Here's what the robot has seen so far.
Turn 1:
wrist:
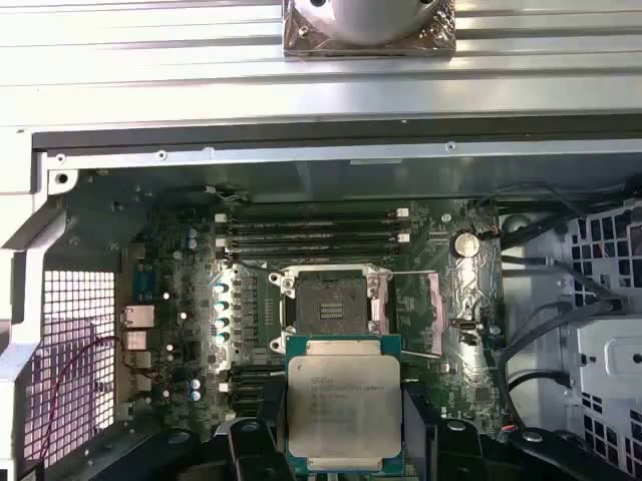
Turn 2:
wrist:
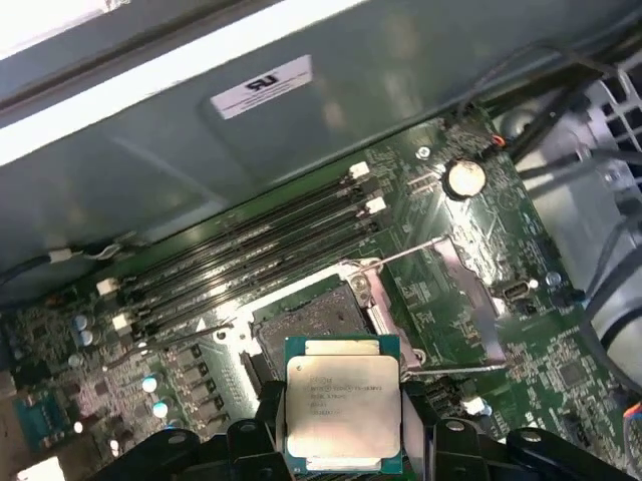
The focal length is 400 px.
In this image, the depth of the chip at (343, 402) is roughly 14.9cm.
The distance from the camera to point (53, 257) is 17.9cm.
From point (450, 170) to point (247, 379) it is 16.1cm.
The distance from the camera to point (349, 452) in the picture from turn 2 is 14.8cm.
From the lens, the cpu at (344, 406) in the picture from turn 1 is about 15.1cm away.
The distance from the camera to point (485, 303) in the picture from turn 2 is 22.0cm.
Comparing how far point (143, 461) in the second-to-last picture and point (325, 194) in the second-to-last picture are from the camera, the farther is point (325, 194) in the second-to-last picture.
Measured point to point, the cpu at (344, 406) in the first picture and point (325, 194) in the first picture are 19.8cm apart.
